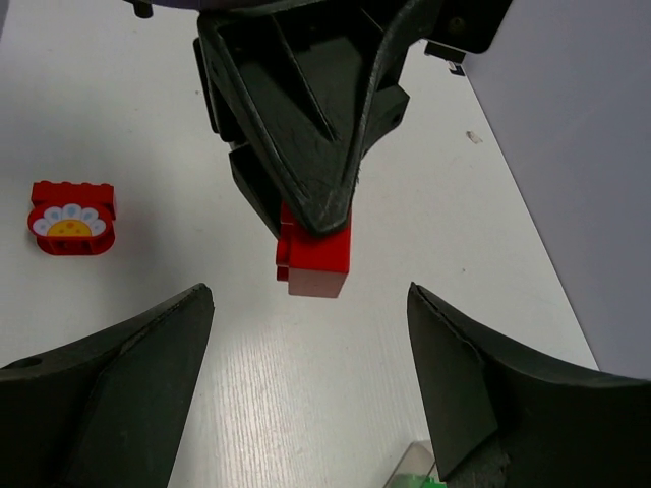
In camera coordinates, pixel [583, 192] has a depth of 545 millimeters.
In camera coordinates, pixel [326, 292] has a depth of 144 millimeters.
In camera coordinates, pixel [492, 294] has a depth of 516 millimeters.
